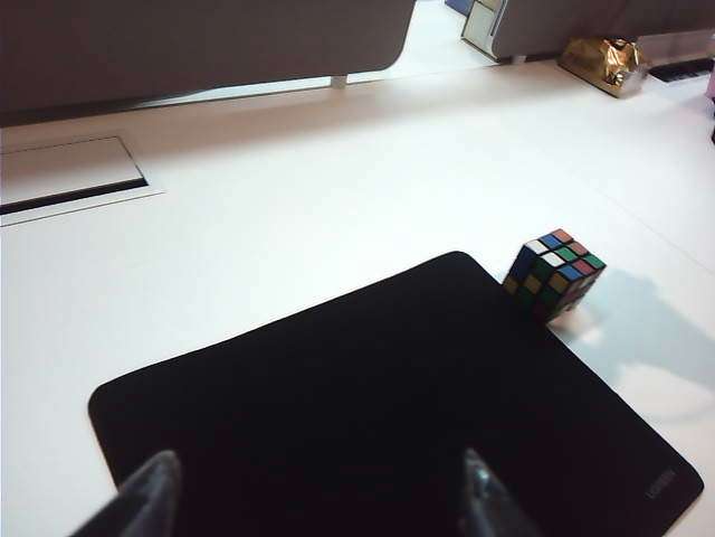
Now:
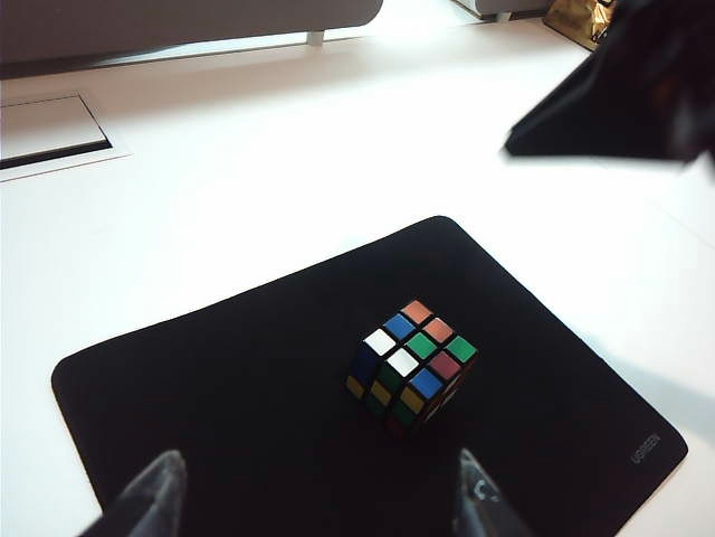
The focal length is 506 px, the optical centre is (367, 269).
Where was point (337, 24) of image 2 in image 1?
[359, 68]
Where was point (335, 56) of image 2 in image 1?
[358, 99]
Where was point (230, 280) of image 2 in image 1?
[256, 312]
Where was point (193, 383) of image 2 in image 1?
[220, 411]
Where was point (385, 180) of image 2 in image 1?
[405, 217]
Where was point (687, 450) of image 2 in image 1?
[702, 486]
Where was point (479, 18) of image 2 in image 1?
[495, 61]
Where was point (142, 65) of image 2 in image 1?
[178, 107]
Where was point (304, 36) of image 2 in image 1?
[328, 80]
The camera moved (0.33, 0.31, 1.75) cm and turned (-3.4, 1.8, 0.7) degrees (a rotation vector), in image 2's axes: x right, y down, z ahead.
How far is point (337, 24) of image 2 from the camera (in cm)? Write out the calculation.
In image 1: (359, 68)
Lens distortion: small
Corrected for the turn = (359, 68) rotated by (3.4, -1.8, -0.7) degrees = (340, 32)
Shift in y = 32 - 24 = 8 px, too small to triangulate
Estimated depth ≈ 68.8 cm
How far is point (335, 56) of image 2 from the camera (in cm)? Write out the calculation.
In image 1: (358, 99)
Lens distortion: small
Corrected for the turn = (358, 99) rotated by (3.4, -1.8, -0.7) degrees = (339, 65)
Shift in y = 65 - 56 = 9 px, too small to triangulate
Estimated depth ≈ 69.1 cm
